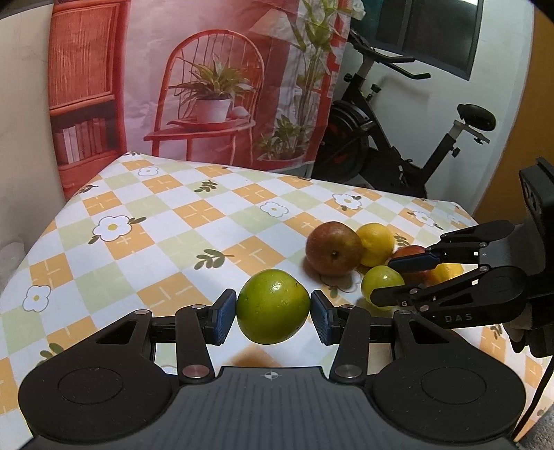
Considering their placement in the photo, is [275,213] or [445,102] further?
[445,102]

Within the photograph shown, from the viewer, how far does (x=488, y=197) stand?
697 mm

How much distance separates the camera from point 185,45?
0.579m

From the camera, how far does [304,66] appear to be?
3.131ft

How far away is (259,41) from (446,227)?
837 mm

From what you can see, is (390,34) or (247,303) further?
(390,34)

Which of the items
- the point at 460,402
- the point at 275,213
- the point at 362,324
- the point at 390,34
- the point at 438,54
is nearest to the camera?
the point at 460,402

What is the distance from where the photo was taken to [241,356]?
7.99 inches

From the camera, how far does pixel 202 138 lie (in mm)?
833

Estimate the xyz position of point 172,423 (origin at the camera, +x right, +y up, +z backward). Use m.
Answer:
(-0.021, -0.040, -0.041)

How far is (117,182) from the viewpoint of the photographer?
0.387 m

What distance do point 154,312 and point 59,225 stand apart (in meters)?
0.213

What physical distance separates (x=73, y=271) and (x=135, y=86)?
0.577 meters

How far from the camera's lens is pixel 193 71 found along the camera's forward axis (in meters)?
0.655

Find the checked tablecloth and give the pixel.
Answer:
[180, 222]

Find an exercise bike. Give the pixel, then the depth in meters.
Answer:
(385, 162), 1.226 meters

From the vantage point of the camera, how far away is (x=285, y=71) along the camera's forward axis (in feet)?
2.986

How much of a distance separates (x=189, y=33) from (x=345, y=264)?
29.67 inches

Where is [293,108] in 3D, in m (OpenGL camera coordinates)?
(0.096, 0.564, -1.070)

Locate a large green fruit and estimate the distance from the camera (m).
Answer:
[274,298], 0.137 m
